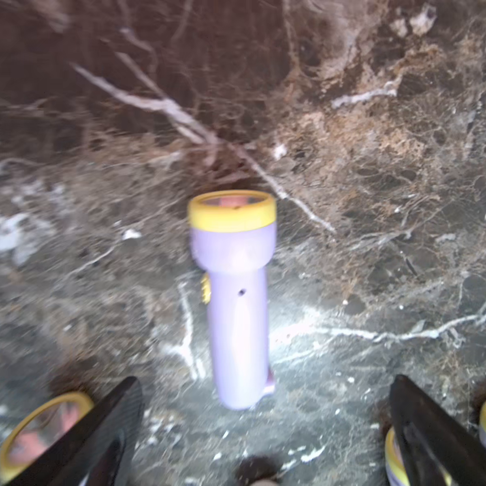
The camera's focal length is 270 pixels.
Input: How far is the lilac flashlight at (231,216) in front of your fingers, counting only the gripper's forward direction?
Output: Around 5.4 centimeters
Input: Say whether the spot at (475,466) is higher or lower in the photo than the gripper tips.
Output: Lower
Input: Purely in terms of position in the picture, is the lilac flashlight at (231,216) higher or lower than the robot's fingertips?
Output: Higher
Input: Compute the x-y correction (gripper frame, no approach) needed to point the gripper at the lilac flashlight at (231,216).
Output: Left 1.5 centimeters / up 3.8 centimeters
